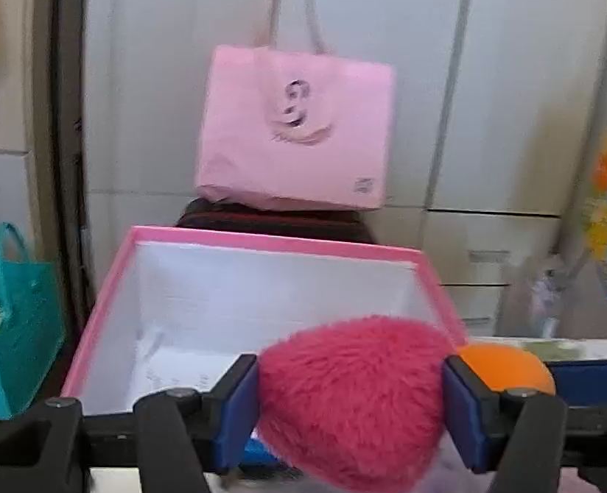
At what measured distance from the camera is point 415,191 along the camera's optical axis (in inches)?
43.68

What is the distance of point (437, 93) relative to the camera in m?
1.01

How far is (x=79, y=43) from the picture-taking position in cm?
97.0

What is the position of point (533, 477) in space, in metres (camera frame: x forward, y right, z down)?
(0.071, 0.033, 0.034)

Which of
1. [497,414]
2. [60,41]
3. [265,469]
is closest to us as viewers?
[497,414]

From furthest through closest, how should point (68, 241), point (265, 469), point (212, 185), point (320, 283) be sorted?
point (68, 241), point (212, 185), point (320, 283), point (265, 469)

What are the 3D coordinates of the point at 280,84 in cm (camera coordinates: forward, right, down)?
(89.8, -4.1, -27.3)

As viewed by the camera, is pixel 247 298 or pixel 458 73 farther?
pixel 458 73

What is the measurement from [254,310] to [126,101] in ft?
2.34

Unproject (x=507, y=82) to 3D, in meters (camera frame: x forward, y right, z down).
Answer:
(1.015, 0.406, -0.330)

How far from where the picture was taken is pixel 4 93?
3.375 feet

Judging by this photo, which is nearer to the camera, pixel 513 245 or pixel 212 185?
pixel 212 185

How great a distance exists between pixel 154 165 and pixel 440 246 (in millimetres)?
624

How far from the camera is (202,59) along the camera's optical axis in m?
0.94

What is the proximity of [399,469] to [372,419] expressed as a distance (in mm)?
15

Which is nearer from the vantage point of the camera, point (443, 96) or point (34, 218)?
point (443, 96)

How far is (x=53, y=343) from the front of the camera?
1061 mm

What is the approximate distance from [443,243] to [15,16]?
1.04m

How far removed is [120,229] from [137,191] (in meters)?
0.09

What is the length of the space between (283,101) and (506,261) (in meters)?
0.66

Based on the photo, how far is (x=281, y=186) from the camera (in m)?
0.91

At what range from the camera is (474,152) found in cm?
108.2

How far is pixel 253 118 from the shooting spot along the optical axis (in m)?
0.90
